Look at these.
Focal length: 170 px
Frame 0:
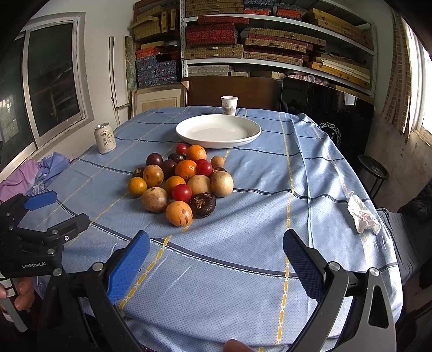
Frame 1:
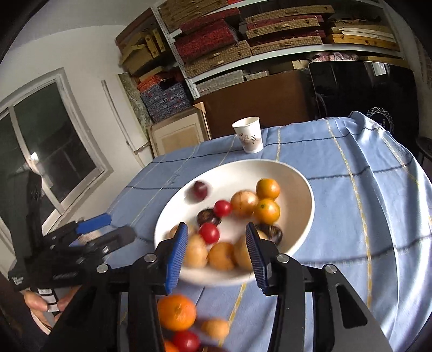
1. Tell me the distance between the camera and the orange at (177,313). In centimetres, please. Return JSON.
{"result_cm": 13.6}
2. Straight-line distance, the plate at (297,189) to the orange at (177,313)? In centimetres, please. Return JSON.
{"result_cm": 23.6}
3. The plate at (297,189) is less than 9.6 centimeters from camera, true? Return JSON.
{"result": false}
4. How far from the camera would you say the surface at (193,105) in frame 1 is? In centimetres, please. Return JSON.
{"result_cm": 123.9}
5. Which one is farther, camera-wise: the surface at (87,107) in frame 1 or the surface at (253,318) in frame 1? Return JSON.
{"result": "surface at (87,107) in frame 1"}
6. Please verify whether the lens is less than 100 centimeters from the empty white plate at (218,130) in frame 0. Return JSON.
{"result": true}
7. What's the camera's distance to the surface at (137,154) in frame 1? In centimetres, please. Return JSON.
{"result_cm": 150.5}
